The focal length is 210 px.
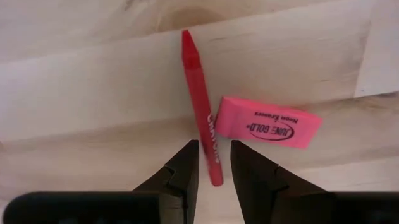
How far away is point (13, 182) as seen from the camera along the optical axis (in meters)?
0.128

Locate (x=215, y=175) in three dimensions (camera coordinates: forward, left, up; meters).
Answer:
(0.116, -0.009, -0.036)

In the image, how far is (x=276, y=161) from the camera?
119 millimetres

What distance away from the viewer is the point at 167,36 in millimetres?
83

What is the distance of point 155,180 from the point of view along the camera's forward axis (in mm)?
63

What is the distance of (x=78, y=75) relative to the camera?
0.300 feet

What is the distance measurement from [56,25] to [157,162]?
0.268 ft

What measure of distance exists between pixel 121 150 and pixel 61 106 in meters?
0.038

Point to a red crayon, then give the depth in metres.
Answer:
(204,121), 0.099 metres

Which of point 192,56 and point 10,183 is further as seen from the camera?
point 10,183

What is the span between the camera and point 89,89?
0.095m

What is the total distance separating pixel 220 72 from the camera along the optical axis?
91mm

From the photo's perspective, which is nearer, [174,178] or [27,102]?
[174,178]

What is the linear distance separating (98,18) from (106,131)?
0.055m

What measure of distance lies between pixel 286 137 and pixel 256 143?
0.052 feet

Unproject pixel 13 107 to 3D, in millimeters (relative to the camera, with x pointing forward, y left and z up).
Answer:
(100, 93, 2)

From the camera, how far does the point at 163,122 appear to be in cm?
10.5

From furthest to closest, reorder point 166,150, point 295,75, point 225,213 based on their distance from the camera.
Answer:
point 225,213, point 166,150, point 295,75
